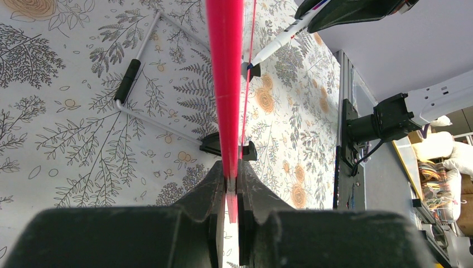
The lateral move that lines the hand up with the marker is 5.4 centimetres right.
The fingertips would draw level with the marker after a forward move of 11.7 centimetres.
